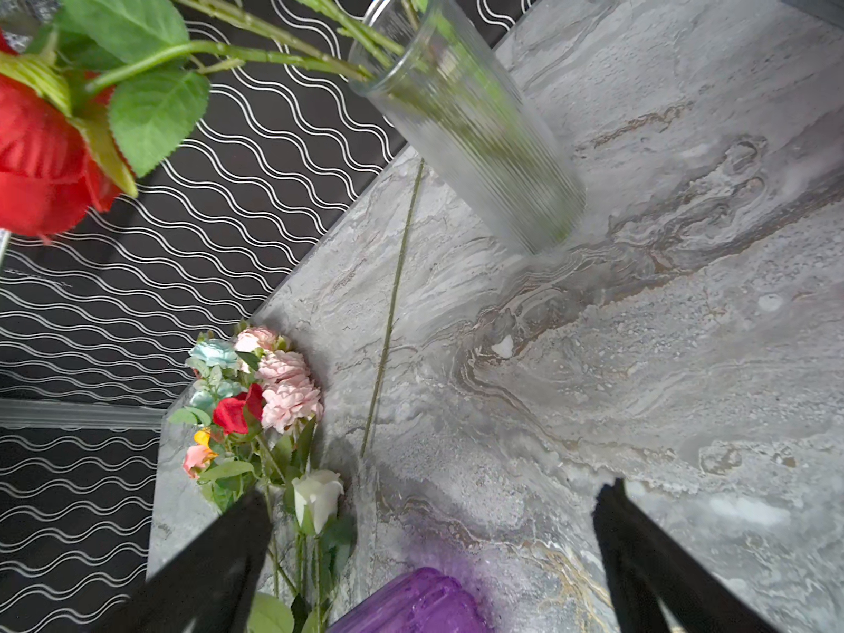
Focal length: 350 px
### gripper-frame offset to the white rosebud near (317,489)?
left by 11.5 cm, down by 23.9 cm, forward by 19.1 cm

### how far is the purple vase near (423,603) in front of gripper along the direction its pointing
about 7.4 cm

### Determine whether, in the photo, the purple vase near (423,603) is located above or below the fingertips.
below

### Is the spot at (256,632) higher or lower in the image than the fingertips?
lower

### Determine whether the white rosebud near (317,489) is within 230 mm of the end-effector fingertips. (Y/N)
N

